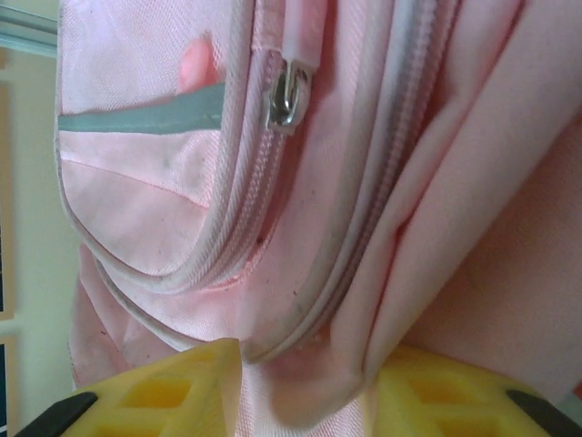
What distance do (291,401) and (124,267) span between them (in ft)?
0.322

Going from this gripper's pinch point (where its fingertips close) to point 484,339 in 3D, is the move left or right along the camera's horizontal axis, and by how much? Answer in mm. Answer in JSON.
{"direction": "right", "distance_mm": 36}

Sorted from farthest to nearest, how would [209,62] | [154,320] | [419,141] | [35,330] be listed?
[35,330] > [154,320] > [209,62] > [419,141]

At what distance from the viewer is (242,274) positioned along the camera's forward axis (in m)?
0.104

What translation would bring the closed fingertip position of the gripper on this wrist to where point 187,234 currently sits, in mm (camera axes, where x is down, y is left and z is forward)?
(-30, 36, 25)

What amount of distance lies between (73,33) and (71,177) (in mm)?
80

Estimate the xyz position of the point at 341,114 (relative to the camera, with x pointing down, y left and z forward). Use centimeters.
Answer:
(-2.2, -1.0, 7.3)

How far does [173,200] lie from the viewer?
128 mm

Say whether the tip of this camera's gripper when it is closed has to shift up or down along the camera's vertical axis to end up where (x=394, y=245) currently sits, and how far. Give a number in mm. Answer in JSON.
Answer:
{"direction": "up", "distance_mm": 30}

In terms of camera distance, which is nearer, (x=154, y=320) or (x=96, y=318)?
(x=154, y=320)

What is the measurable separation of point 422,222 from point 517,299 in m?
0.024

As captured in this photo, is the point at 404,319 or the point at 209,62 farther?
the point at 209,62

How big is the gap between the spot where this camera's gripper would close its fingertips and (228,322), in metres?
0.026

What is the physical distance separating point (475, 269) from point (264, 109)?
0.054 metres

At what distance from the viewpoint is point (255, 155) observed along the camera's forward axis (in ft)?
0.272

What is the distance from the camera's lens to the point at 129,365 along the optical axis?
0.169 metres

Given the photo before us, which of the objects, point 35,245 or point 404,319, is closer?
point 404,319

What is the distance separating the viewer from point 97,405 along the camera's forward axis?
0.060 meters

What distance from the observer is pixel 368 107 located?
0.214ft

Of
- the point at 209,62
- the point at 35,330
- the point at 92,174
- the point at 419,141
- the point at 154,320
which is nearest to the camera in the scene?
the point at 419,141

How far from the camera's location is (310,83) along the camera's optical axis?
7.6 centimetres

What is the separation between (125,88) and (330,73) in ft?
0.381

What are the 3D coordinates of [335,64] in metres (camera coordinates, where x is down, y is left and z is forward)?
(-0.032, -0.009, 0.073)

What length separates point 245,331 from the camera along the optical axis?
0.334ft

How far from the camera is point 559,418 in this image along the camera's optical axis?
5.5 cm

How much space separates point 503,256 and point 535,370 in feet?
0.071

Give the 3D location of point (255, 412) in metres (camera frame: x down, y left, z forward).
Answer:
(0.053, 0.010, 0.100)
